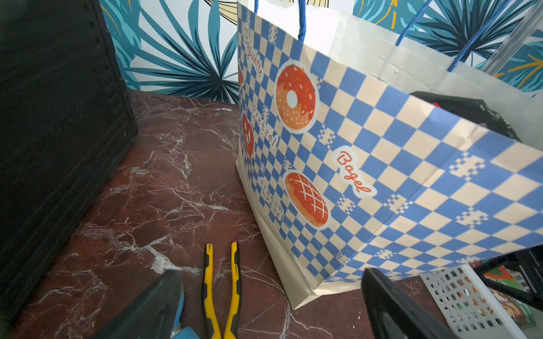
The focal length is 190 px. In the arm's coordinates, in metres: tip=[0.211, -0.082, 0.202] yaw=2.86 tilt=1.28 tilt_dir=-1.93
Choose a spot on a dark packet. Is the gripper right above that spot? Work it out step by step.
Dark packet: pixel (470, 110)
Where the gripper would land: (232, 334)
Offset right in the image ≈ 0.165 m
Offset up in the image ≈ 0.120 m
Image right, in the arm's axes = (cos(yaw), sin(yaw)) = (cos(2.86), sin(2.86)) = (-0.961, 0.278)
Image up, in the arm's axes = (-sin(yaw), cos(yaw)) = (-0.278, -0.961)
Move = offset right * image right + offset up * image up = 0.165 * (-0.961, 0.278) + 0.120 * (-0.278, -0.961) = (-0.192, -0.069) m
New position = tip + move = (0.211, -0.082) + (-0.192, -0.069) = (0.019, -0.151) m
Length of the move = sqrt((-0.192)^2 + (-0.069)^2) = 0.204 m
Lined up (within 0.02 m)? 0.204 >= 0.02, so no
